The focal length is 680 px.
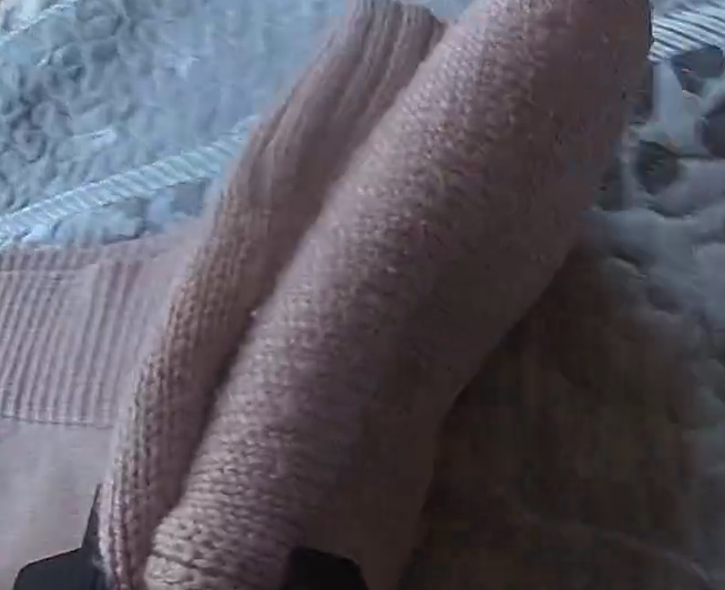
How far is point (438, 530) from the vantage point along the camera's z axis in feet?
0.656

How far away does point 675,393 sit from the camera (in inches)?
7.26

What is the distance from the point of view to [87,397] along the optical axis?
0.259 m

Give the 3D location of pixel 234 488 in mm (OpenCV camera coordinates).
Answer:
(-17, 27, 92)

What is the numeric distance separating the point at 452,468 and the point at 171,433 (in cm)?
12.6

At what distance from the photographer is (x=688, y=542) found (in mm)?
167

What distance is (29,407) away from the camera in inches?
10.59

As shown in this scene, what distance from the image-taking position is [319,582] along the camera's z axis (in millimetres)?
89

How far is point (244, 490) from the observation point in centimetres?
9.2

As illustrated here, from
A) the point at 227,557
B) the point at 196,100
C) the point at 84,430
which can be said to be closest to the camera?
the point at 227,557

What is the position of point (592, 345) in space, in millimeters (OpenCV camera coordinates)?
(72, 14, 201)

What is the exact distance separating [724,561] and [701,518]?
0.048 feet

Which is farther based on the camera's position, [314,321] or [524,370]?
[524,370]

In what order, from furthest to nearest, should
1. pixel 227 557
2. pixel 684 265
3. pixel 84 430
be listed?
pixel 84 430, pixel 684 265, pixel 227 557

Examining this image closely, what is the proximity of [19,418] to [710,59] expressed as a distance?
0.312m

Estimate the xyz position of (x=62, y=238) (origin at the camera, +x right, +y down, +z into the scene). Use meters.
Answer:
(-0.164, -0.032, 0.350)

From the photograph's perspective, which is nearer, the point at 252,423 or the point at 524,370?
the point at 252,423

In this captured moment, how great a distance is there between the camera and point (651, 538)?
0.568 feet

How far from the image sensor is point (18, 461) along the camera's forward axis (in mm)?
258

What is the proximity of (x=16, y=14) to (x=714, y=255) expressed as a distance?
1.525 ft

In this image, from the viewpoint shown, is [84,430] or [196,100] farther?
[196,100]

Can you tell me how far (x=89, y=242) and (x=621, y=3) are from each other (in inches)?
11.64

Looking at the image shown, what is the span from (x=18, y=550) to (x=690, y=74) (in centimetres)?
31.2
